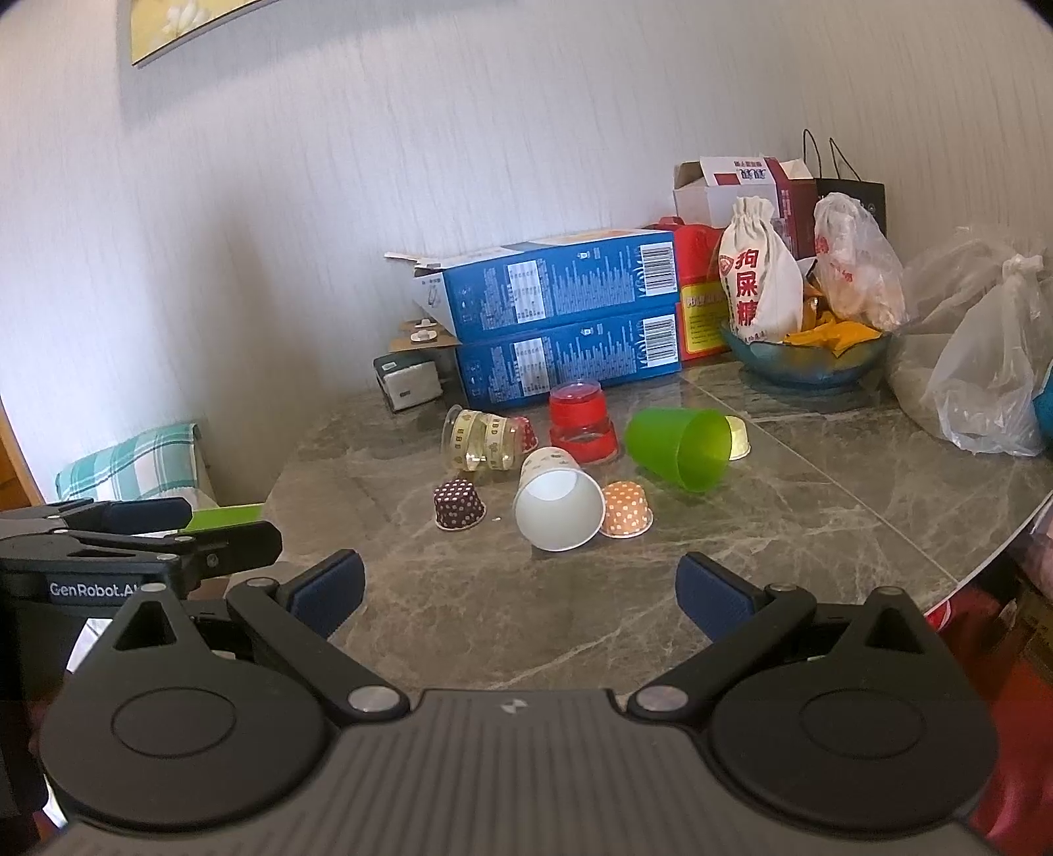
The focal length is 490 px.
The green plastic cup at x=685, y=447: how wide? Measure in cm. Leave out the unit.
6.4

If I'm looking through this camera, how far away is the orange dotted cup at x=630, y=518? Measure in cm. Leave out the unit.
38.2

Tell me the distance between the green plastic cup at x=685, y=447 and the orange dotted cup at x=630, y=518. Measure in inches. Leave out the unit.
3.3

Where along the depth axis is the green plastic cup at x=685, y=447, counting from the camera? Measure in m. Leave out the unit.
0.409

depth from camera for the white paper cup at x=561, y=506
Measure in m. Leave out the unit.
0.375

